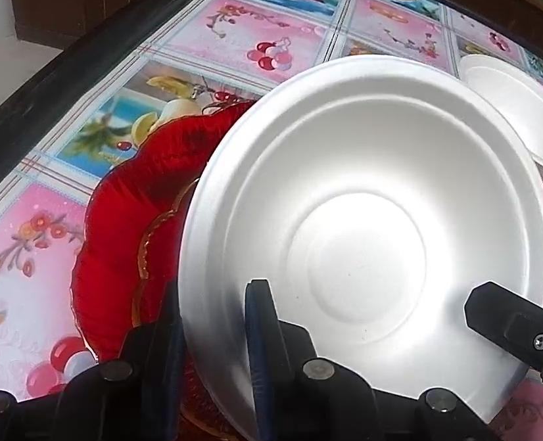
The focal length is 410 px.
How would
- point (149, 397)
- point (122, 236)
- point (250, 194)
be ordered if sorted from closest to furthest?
point (149, 397) → point (250, 194) → point (122, 236)

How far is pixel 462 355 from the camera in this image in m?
0.141

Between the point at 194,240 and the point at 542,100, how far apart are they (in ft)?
1.290

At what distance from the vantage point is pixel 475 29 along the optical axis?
1.674ft

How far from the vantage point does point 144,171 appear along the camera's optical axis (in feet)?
0.607

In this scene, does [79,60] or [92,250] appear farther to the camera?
[79,60]

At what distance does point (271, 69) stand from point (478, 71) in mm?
200

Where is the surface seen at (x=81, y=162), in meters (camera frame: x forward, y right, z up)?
(0.230, -0.117, 0.035)

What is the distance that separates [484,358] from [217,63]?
28.7 cm

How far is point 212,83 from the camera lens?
0.299 m

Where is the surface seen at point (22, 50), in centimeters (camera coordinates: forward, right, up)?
(135.8, -103.3, 70.6)

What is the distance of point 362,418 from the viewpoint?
0.069m

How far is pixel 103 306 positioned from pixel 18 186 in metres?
0.120

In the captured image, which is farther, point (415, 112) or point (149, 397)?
point (415, 112)

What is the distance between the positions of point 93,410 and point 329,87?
10.6 centimetres

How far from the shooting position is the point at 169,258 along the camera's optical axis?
180mm

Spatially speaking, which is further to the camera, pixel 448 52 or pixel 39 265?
pixel 448 52

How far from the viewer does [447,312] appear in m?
0.151

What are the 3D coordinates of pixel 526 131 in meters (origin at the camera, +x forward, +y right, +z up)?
(0.344, 0.261, 0.081)

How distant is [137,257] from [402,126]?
0.401ft

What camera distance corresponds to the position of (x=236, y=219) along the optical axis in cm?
11.9

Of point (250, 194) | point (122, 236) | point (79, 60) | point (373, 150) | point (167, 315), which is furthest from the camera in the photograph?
point (79, 60)

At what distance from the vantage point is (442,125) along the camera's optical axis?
0.437 ft
